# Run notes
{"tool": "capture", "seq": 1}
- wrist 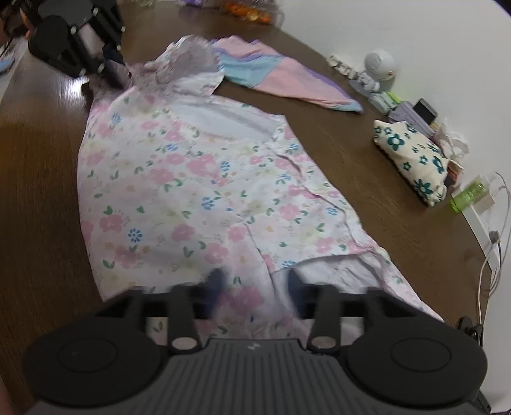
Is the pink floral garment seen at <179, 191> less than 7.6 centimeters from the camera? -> No.
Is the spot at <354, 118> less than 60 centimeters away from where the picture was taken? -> Yes.
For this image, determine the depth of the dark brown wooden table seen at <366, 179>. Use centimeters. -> About 29.9 centimeters.
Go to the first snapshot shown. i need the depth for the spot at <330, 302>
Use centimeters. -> About 8.1 centimeters.
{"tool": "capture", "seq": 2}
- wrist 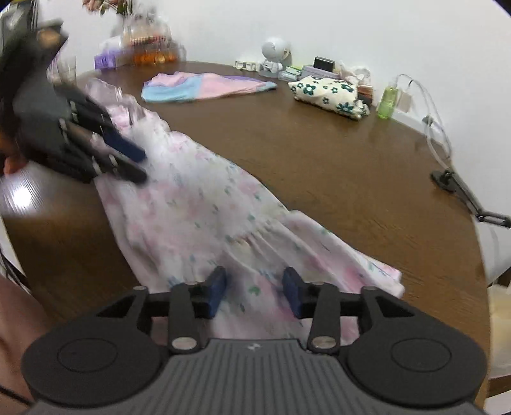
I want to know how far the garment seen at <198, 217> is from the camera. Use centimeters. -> About 16.7 centimeters.
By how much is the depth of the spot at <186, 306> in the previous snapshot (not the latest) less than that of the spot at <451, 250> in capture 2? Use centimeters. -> 14.5 centimeters.
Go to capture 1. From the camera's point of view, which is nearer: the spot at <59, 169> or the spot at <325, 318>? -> The spot at <325, 318>.
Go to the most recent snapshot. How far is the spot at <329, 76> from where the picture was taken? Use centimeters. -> About 55.3 centimeters.
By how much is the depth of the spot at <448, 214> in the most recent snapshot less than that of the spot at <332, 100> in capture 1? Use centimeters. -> 10.4 centimeters.
